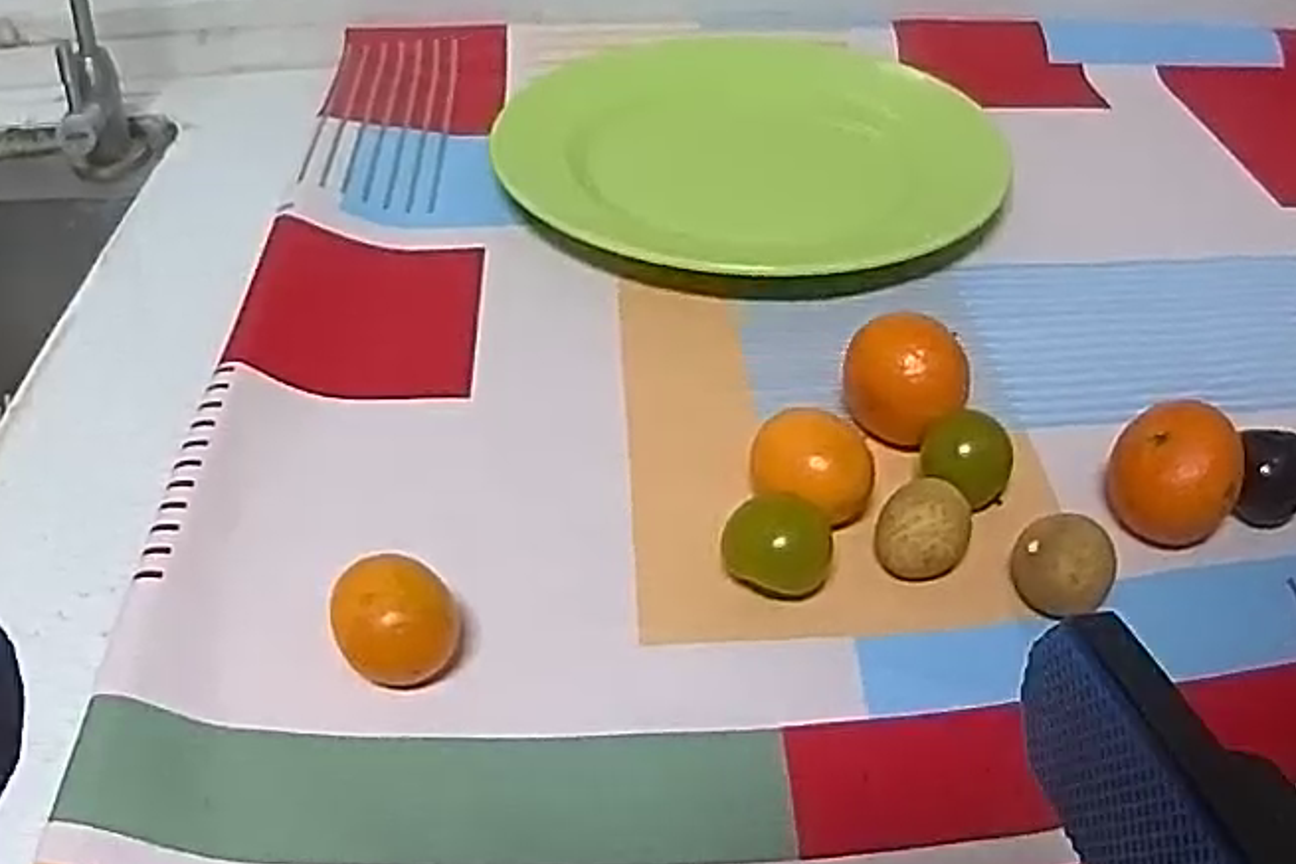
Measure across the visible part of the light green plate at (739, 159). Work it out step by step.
True size ≈ 21.5 cm
Edge pixels: (492, 143), (1009, 170)
Apparent size = √((1009 - 492)² + (170 - 143)²) = 518 px
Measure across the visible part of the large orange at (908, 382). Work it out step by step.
True size ≈ 3.6 cm
Edge pixels: (860, 327), (940, 418)
Apparent size = √((940 - 860)² + (418 - 327)²) = 121 px
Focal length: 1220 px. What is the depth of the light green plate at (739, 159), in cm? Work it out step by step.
Depth = focal length · true size / apparent size = 1220 · 21.5 / 518 = 50.6 cm
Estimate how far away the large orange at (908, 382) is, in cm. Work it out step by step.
Depth = focal length · true size / apparent size = 1220 · 3.6 / 121 = 36.3 cm
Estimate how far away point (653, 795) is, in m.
0.258
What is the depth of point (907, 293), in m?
0.428
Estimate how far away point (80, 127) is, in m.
0.548
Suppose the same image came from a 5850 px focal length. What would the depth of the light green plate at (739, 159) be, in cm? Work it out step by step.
Depth = focal length · true size / apparent size = 5850 · 21.5 / 518 = 242.8 cm
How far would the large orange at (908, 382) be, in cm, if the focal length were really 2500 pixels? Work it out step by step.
Depth = focal length · true size / apparent size = 2500 · 3.6 / 121 = 74.4 cm
